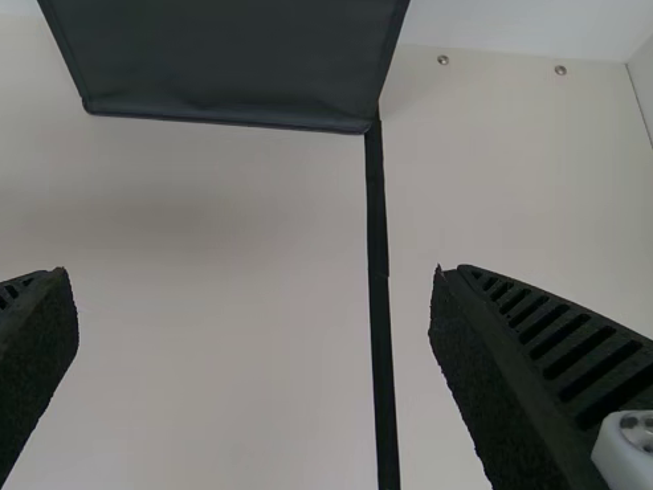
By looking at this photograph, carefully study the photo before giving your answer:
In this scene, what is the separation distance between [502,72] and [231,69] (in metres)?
0.323

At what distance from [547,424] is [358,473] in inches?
14.40

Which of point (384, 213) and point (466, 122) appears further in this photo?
point (466, 122)

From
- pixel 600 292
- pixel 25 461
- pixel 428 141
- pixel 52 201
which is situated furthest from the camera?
pixel 428 141

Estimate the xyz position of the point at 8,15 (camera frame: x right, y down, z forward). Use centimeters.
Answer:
(-35.5, -25.7, 55.4)

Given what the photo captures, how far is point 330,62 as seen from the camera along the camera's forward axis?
0.469 metres

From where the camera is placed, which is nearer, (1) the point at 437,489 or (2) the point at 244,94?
(1) the point at 437,489

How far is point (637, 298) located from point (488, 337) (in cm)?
49.5

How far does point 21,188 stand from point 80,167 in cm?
5.6

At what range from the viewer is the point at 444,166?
54.2 centimetres

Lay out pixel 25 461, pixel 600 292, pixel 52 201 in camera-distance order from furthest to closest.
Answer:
pixel 600 292
pixel 52 201
pixel 25 461

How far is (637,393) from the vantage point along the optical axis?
7.6 centimetres

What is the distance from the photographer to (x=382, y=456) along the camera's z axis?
1.353 ft

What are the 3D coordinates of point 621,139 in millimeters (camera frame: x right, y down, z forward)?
(324, -116, 590)

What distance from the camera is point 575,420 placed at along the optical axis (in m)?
0.073

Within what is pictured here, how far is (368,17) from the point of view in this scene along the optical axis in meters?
0.428

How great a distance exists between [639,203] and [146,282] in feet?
1.634

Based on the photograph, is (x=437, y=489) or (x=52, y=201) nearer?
(x=437, y=489)

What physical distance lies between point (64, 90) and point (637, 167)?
0.612 m

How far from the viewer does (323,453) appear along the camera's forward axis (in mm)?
407

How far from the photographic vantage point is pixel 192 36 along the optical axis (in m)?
0.438

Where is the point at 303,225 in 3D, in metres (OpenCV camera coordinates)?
(-0.022, -0.018, 0.491)

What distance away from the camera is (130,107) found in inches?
19.95
